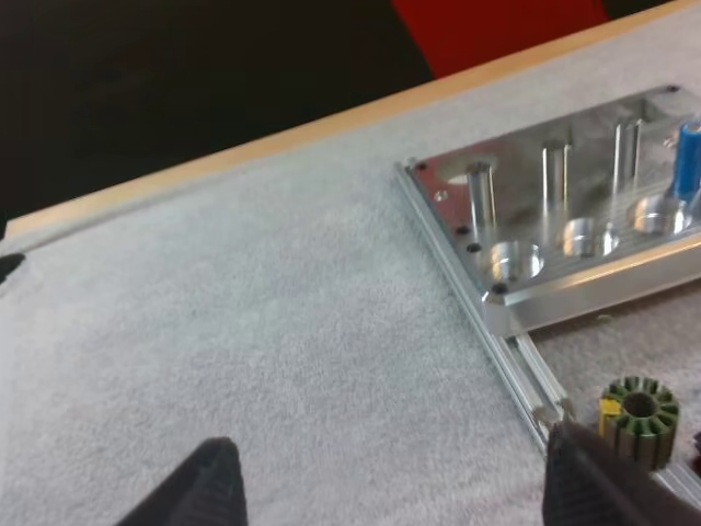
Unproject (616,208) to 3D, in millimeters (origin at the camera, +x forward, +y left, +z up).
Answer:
(445, -167, 44)

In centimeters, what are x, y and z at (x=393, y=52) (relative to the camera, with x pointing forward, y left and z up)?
(102.4, -4.5, 34.2)

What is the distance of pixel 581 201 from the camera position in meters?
0.46

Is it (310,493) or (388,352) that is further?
(388,352)

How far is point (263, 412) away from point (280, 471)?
0.161 ft

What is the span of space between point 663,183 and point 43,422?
45.6cm

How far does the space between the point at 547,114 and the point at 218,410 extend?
0.42 metres

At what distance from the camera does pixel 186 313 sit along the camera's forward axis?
53.1cm

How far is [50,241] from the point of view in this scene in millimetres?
647

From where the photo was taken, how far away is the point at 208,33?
3.016 ft

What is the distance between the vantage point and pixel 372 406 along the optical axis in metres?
0.43

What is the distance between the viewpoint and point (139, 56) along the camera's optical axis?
908 mm

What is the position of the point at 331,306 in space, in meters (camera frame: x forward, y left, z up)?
(0.505, 0.025, -0.023)

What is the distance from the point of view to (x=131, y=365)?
0.50 meters

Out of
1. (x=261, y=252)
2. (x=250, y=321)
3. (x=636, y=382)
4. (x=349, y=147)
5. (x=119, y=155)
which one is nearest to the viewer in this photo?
(x=636, y=382)

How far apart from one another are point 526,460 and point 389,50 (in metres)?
0.78

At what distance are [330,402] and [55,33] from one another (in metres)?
0.69

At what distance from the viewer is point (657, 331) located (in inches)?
16.84

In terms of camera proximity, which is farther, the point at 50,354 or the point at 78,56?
the point at 78,56

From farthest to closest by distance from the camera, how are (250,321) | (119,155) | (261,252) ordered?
1. (119,155)
2. (261,252)
3. (250,321)

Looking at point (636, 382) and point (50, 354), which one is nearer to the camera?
point (636, 382)

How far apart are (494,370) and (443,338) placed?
4.5 cm

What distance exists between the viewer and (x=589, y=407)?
395 mm
